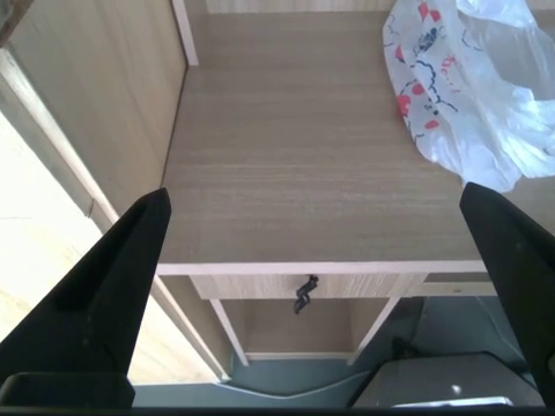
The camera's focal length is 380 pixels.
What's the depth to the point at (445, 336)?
About 101.8 centimeters.
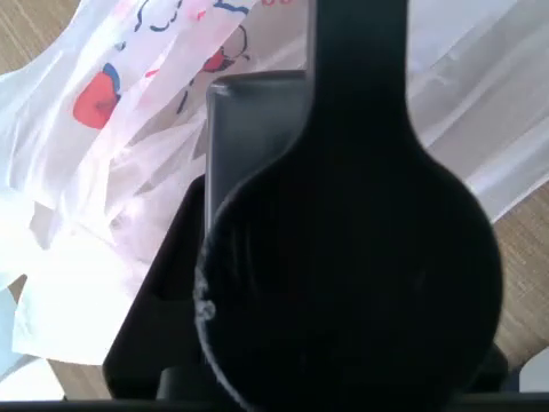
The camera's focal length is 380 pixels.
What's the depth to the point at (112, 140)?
About 17.3 centimeters.
